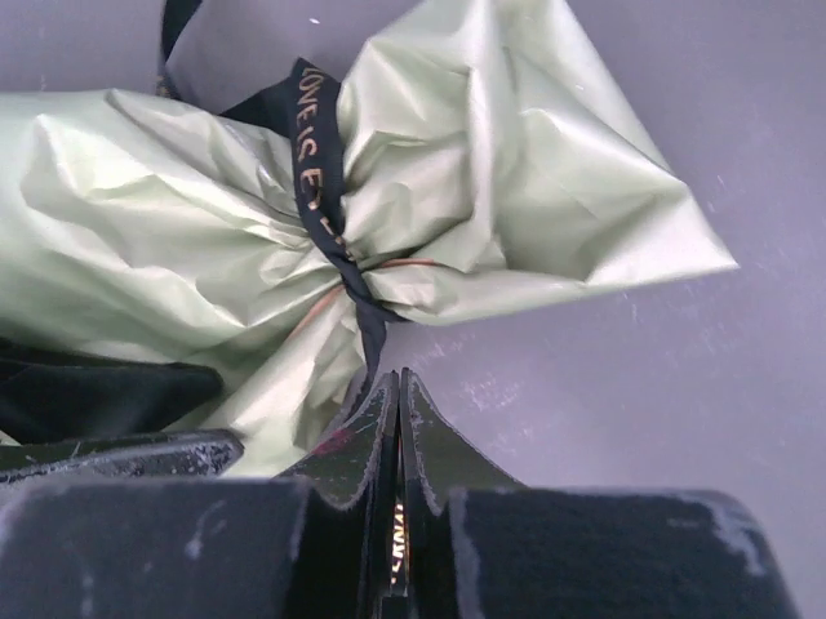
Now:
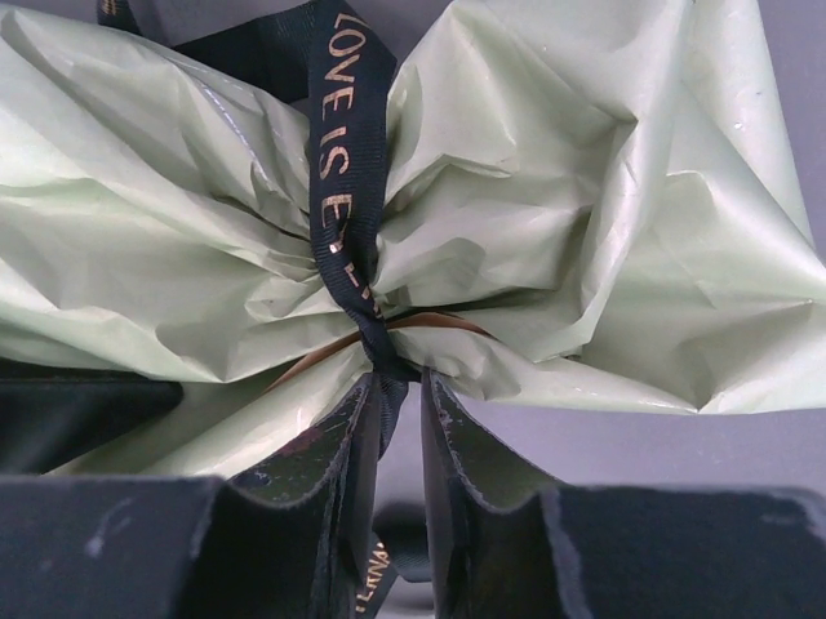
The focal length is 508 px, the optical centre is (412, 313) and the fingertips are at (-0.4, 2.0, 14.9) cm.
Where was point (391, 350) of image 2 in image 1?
[366, 291]
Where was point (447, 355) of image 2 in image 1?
[406, 288]
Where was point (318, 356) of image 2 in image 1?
[317, 308]
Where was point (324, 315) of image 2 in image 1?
[317, 271]
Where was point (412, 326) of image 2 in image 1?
[380, 269]
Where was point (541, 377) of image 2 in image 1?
[472, 285]
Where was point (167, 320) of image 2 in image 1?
[203, 275]
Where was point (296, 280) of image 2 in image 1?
[294, 248]
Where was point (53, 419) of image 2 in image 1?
[124, 401]
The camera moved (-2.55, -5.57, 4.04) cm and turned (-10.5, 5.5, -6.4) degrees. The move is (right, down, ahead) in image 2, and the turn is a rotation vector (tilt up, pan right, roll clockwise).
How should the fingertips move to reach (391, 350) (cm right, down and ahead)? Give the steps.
In image 1: (366, 291)
Lens distortion: small
With the camera's turn undone = (366, 291) rotated by (10.5, -5.5, 6.4) degrees = (323, 187)
Disparity in y = 187 − 350 = -163 px
Pixels from centre = 187 − 313 = -126 px
Depth = (focal length × move down − pixels from centre × move ahead) ÷ disparity = (508 × (-5.57) − (-126) × 4.04) ÷ (-163) = (-2829.56 − (-509.04)) ÷ (-163) = -2320.52 ÷ (-163) = 14.2 cm
Right of the camera = (x − centre x) × depth ÷ focal length = (391 − 412) × 14.2 ÷ 508 = -0.6 cm
Down from the camera = (y − centre y) × depth ÷ focal length = (350 − 313) × 14.2 ÷ 508 = 1.0 cm
Offset = (right, down, depth) − fingertips = (-0.6, 1.0, 14.2) − (-0.4, 2.0, 14.9) = (-0.2, -1.0, -0.7) cm
Between the fingers? maybe
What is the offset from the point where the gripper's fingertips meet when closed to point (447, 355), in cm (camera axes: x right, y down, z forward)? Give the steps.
In image 1: (406, 288)
Lens distortion: small
With the camera's turn undone = (406, 288) rotated by (10.5, -5.5, 6.4) degrees = (364, 189)
Disparity in y = 189 − 355 = -166 px
Pixels from centre = 189 − 313 = -124 px
Depth = (focal length × move down − pixels from centre × move ahead) ÷ disparity = (508 × (-5.57) − (-124) × 4.04) ÷ (-166) = (-2829.56 − (-500.96)) ÷ (-166) = -2328.6 ÷ (-166) = 14.0 cm
Right of the camera = (x − centre x) × depth ÷ focal length = (447 − 412) × 14.0 ÷ 508 = 1.0 cm
Down from the camera = (y − centre y) × depth ÷ focal length = (355 − 313) × 14.0 ÷ 508 = 1.2 cm
Offset = (right, down, depth) − fingertips = (1.0, 1.2, 14.0) − (-0.4, 2.0, 14.9) = (1.4, -0.8, -0.9) cm
Between the fingers? maybe
